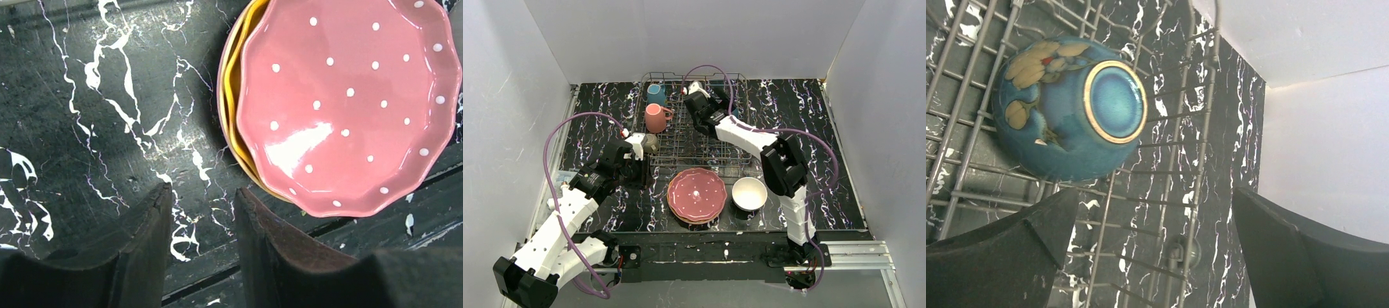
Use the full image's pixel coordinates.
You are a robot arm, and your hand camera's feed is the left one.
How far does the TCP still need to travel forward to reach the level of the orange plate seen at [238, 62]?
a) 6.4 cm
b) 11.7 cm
b)

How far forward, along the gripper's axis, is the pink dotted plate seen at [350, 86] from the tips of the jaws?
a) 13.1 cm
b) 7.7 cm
a)

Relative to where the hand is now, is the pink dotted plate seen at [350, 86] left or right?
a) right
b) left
a)

